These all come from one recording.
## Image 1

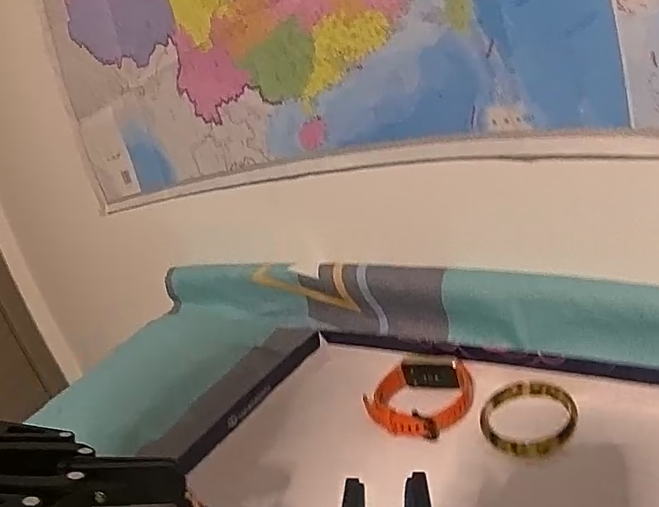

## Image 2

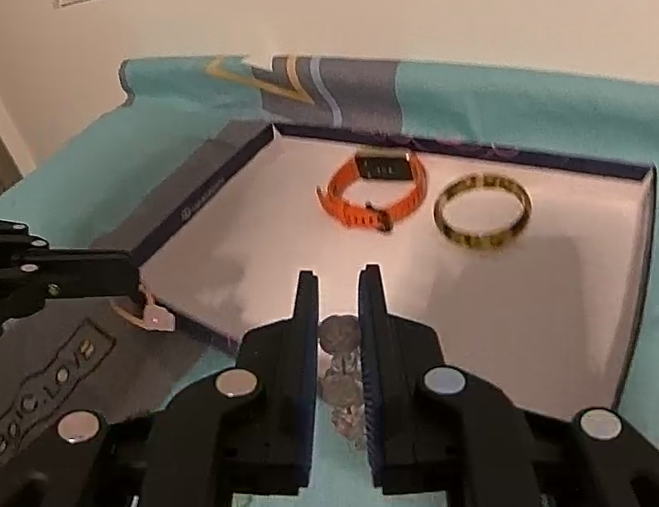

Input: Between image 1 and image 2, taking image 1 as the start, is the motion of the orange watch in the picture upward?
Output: yes
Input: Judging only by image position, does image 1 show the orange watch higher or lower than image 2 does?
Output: lower
